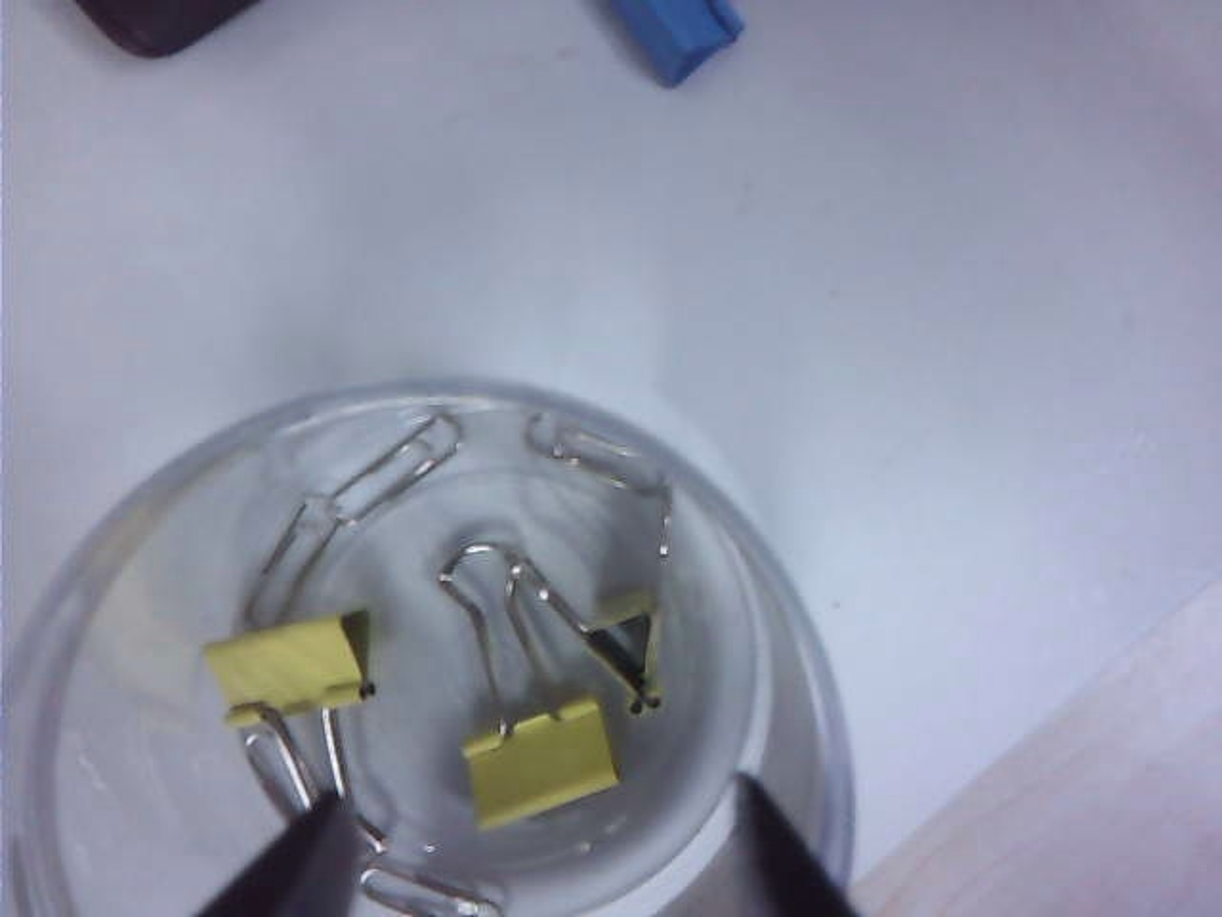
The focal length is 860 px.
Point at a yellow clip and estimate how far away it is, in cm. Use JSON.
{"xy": [298, 667], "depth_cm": 15.0}
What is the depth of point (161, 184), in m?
0.16
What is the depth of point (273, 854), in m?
0.08
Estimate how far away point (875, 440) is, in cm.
16.3
